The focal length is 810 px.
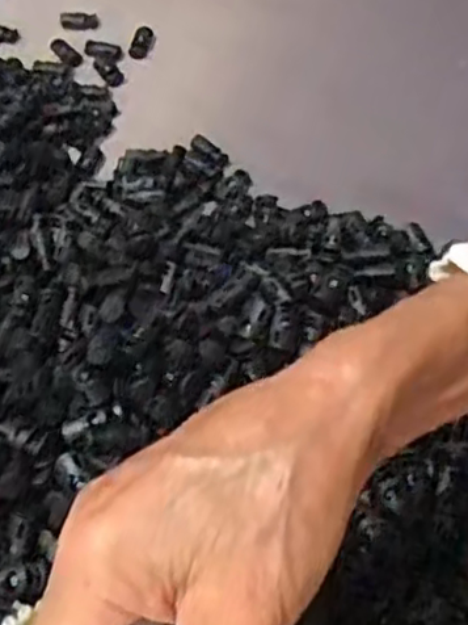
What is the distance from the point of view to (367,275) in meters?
0.428

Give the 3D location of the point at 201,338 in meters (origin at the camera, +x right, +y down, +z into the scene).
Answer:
(-0.015, 0.010, 0.392)

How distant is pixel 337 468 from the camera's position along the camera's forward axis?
0.719 ft

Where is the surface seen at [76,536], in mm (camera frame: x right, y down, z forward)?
(-39, 55, 223)

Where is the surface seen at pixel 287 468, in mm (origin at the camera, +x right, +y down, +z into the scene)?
(14, 38, 215)

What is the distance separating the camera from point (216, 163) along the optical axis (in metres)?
0.510

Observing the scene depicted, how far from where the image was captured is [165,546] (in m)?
0.213

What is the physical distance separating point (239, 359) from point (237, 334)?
0.014 m

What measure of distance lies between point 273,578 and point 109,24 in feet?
1.623

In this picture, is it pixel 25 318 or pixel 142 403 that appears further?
pixel 25 318

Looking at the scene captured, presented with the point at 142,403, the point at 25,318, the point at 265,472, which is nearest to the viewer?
the point at 265,472

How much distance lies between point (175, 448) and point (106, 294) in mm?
201

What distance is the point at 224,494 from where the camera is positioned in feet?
0.705

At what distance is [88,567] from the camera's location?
215 mm

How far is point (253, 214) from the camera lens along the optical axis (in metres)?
0.477

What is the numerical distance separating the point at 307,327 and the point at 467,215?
0.219m

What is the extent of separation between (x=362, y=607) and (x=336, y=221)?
193 mm

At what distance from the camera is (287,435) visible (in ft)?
0.720

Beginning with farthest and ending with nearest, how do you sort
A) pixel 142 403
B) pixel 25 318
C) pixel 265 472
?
1. pixel 25 318
2. pixel 142 403
3. pixel 265 472

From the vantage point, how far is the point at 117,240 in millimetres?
445

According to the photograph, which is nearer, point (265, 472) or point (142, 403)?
point (265, 472)

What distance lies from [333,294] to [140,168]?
0.505ft
